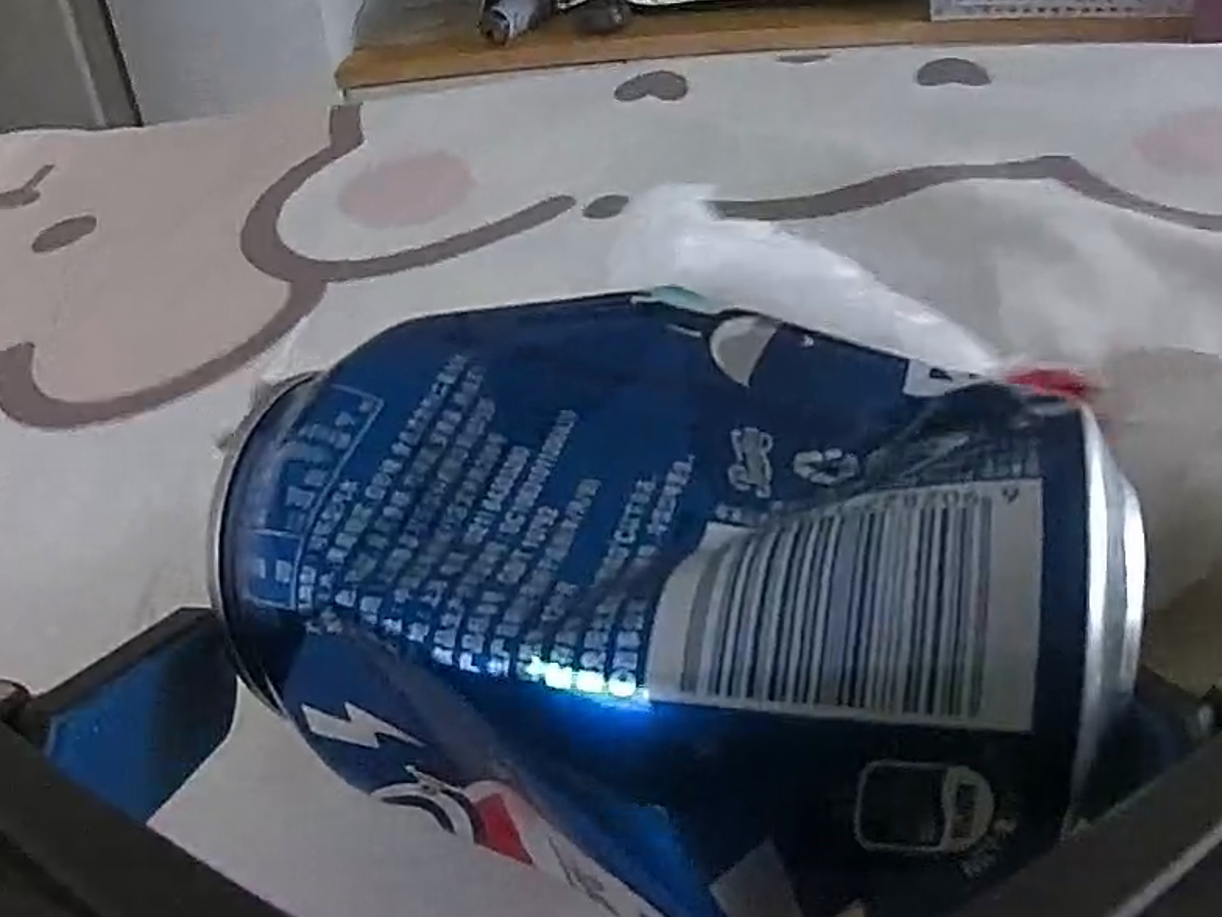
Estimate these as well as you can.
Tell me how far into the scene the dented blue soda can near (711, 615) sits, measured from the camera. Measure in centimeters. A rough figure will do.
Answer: About 10 cm.
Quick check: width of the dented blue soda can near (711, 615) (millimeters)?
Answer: Around 66 mm, I'd say.
